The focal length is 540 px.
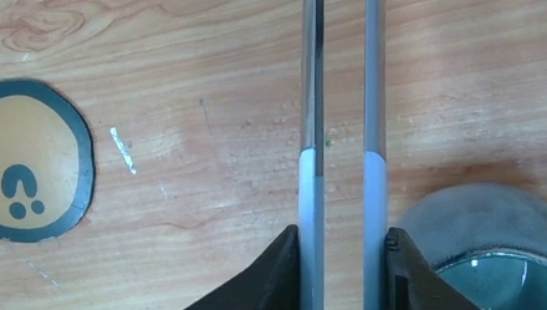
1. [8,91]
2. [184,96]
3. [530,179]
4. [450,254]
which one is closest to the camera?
[450,254]

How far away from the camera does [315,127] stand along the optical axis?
14.3cm

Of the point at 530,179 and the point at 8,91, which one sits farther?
the point at 8,91

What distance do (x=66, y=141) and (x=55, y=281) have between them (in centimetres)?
8.2

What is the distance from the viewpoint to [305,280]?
121 mm

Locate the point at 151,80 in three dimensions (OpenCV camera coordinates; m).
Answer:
(-0.059, -0.037, 0.284)

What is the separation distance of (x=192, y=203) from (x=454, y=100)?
5.71 inches

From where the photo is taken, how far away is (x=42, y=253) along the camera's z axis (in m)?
0.320

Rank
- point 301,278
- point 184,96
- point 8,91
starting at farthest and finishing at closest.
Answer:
point 8,91
point 184,96
point 301,278

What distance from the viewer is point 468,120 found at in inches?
9.72

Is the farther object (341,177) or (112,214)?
(112,214)

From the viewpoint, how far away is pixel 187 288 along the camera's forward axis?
303 millimetres

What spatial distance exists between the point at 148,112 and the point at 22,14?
0.078 meters

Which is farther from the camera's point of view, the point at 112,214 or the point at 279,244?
the point at 112,214

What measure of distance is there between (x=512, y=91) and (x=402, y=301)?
18.1cm

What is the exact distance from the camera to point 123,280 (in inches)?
12.26

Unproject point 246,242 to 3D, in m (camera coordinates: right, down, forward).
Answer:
(-0.013, 0.046, 0.288)

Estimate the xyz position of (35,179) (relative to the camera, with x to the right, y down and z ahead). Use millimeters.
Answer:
(-124, 14, 311)

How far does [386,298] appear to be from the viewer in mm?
119

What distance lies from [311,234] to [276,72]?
152 mm

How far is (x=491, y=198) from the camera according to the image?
0.655ft

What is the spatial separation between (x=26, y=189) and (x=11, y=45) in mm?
76

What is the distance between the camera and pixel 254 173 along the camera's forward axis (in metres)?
0.280
